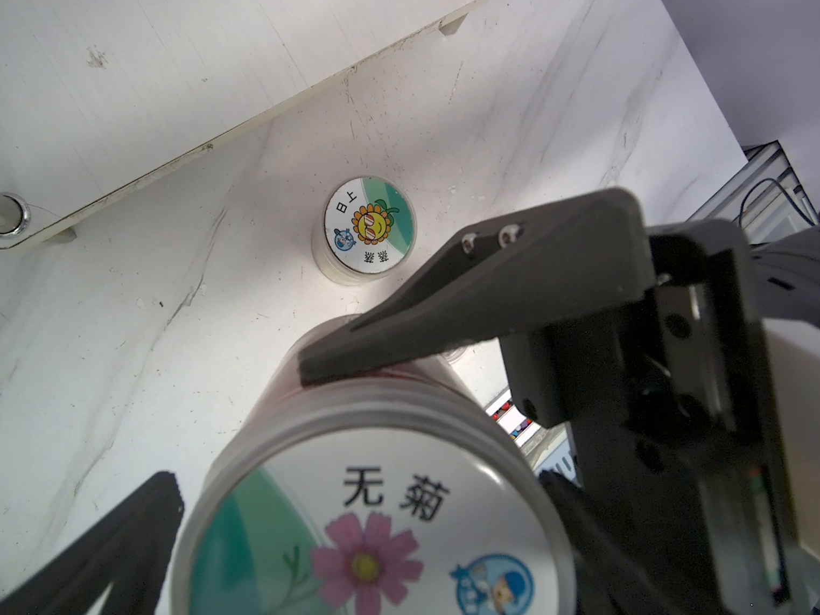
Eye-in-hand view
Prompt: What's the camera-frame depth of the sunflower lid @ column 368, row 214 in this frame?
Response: 30.1 centimeters

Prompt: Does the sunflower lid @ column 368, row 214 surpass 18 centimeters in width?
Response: Nope

